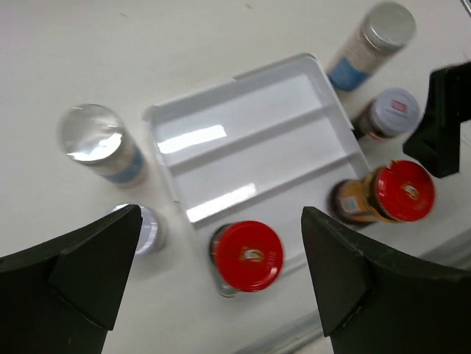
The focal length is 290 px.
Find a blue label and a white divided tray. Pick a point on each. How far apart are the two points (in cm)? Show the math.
Blue label: at (346, 77), depth ≈ 40.4 cm
White divided tray: at (257, 147), depth ≈ 43.5 cm
Offset across the image ≈ 15.4 cm
Depth offset = 43.5 - 40.4 = 3.1 cm
Total distance = sqrt(offset across the image^2 + depth offset^2) = sqrt(15.4^2 + 3.1^2) = 15.7 cm
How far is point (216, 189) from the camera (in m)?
0.416
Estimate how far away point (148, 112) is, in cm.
38.4
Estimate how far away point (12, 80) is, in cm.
41.8
